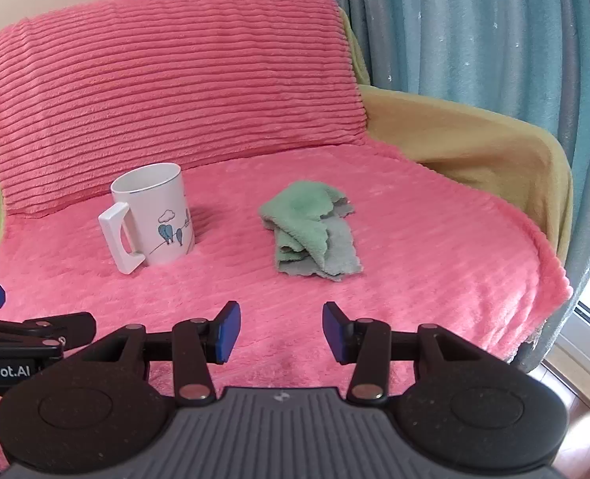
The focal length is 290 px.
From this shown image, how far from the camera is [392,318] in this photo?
0.259 m

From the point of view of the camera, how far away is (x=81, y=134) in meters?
0.415

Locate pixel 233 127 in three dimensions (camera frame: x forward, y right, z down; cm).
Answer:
(55.7, -12.3, -22.6)

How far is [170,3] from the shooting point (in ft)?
1.387

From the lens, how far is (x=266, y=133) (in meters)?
0.595

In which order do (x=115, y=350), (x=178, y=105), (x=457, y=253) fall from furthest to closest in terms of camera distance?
(x=178, y=105)
(x=457, y=253)
(x=115, y=350)

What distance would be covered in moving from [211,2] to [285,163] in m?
0.409

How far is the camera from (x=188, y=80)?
1.602 feet

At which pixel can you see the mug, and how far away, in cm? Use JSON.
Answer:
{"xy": [155, 215], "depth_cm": 28.7}

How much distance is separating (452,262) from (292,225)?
0.196 metres

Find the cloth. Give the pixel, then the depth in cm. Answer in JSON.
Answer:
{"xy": [312, 233], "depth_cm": 30.0}

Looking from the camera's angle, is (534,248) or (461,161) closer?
(534,248)

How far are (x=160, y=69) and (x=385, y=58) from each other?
57.7 centimetres

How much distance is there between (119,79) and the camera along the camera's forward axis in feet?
1.381

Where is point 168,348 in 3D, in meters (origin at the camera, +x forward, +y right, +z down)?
(0.084, -0.040, 0.035)

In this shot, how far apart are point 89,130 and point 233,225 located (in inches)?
13.60

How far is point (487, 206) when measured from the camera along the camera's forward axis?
427mm

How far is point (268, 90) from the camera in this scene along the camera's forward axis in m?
0.569

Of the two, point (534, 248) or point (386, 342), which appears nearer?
point (386, 342)
